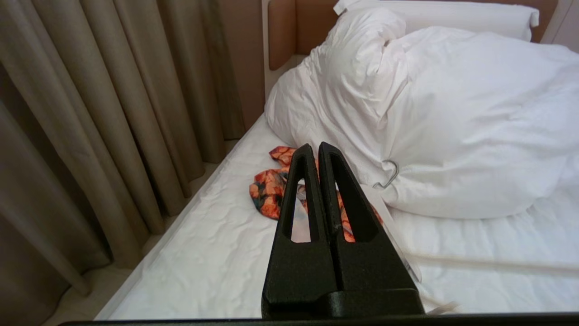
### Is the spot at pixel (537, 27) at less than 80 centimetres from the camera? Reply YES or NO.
NO

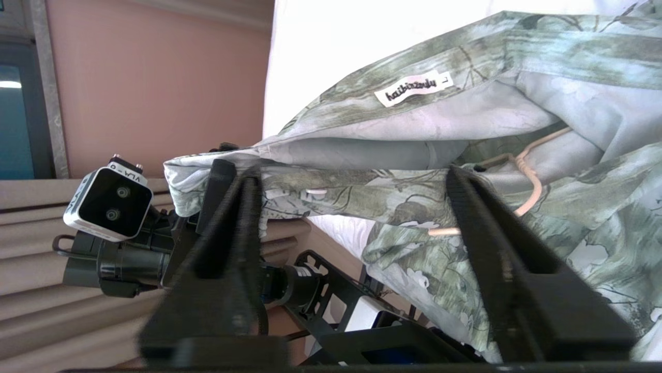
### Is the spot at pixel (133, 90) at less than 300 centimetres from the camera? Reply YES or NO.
YES

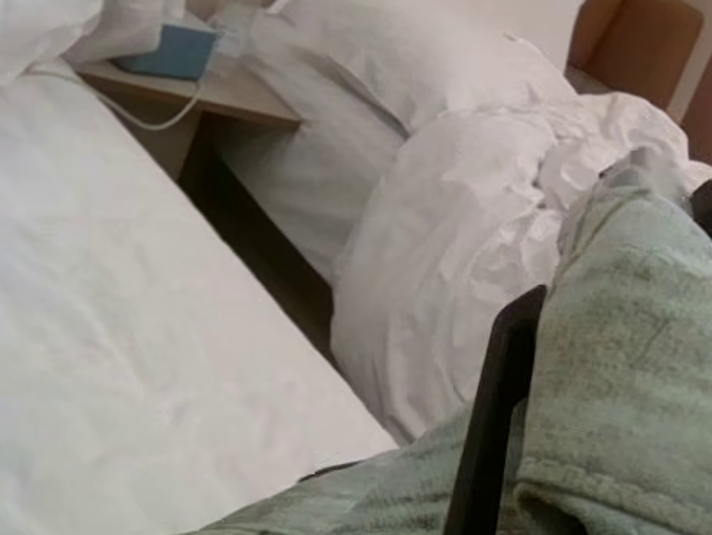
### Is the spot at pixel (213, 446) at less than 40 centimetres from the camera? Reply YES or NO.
NO

